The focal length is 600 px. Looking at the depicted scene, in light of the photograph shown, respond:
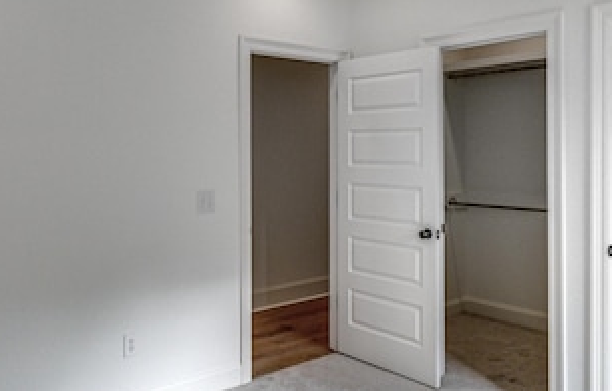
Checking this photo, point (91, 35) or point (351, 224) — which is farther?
point (351, 224)

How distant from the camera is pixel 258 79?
18.0 feet

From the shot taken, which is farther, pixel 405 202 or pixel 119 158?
pixel 405 202

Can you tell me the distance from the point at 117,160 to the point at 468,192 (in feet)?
11.0

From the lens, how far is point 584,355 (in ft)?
10.3

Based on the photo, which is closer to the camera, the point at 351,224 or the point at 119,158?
the point at 119,158

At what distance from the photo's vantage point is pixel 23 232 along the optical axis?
269cm

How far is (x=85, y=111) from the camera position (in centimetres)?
288

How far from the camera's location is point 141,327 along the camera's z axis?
10.3 feet

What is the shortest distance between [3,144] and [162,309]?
1201 mm

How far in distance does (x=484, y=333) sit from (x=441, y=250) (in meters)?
1.55

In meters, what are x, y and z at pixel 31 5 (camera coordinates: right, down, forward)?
(-1.29, -0.89, 2.68)

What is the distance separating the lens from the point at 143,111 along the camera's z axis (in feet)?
10.1

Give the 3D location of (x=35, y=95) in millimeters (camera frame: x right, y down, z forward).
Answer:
(-1280, -470, 2708)

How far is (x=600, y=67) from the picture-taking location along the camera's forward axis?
296cm

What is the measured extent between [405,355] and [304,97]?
2893mm

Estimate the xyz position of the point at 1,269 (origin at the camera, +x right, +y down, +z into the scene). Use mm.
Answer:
(-1398, 335, 2632)

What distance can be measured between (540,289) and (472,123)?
4.82ft

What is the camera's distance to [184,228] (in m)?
3.30

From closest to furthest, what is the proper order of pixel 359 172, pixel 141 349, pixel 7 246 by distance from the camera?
pixel 7 246, pixel 141 349, pixel 359 172

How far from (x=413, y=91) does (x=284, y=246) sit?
2.52m

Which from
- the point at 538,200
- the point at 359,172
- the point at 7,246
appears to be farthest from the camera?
the point at 538,200

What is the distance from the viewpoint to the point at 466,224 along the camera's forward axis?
5.40 metres
